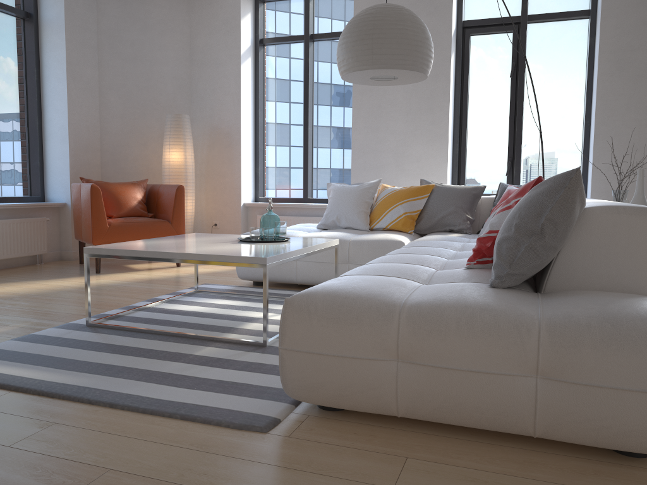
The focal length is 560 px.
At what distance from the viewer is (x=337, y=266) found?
3674 millimetres

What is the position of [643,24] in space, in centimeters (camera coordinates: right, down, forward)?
(279, -190, 489)

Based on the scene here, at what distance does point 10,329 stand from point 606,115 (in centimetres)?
497

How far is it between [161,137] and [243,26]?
1.55 meters

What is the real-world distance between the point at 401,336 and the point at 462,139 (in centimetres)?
453

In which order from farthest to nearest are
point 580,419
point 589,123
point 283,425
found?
point 589,123, point 283,425, point 580,419

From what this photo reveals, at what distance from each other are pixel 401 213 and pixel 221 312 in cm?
175

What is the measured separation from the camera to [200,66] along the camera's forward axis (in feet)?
21.0

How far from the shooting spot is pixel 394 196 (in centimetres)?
458

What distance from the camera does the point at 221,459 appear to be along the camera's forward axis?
5.25 ft

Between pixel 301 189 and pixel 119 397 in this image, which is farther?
pixel 301 189

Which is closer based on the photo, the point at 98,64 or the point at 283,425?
the point at 283,425

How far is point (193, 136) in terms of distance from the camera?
21.4 feet

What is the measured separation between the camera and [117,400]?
6.56 ft

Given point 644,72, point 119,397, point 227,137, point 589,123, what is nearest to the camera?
point 119,397

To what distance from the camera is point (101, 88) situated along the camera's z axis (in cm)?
606

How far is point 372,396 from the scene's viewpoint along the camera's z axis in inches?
71.1

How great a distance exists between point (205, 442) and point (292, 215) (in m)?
4.72

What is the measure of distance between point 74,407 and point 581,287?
186cm

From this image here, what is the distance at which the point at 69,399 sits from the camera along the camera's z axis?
2.03 meters

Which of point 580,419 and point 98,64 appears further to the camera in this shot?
point 98,64

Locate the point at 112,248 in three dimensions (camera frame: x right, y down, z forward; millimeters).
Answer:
(-1120, 32, 2970)

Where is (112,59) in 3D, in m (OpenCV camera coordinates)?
(-2.29, -1.99, 6.09)
